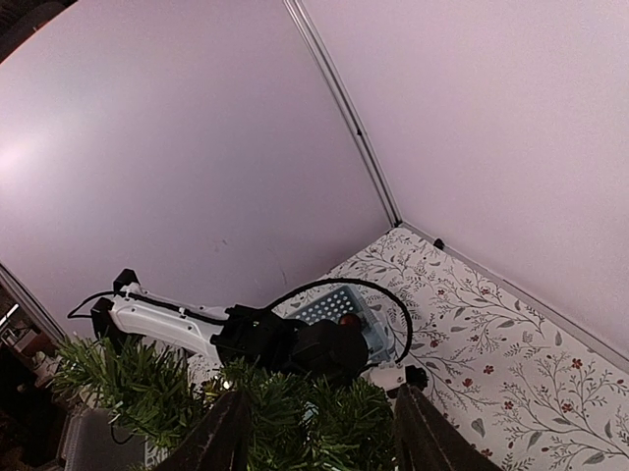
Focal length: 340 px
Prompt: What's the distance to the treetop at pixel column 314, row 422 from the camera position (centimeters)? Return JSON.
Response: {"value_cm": 18.3}

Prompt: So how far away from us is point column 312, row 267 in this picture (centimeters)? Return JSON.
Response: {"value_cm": 95.1}

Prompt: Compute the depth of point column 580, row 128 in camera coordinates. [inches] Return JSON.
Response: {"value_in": 11.1}

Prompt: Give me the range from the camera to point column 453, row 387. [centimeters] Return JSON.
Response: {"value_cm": 46.4}

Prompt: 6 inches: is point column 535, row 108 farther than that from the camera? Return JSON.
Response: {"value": true}

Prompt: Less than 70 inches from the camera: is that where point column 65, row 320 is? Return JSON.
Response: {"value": true}

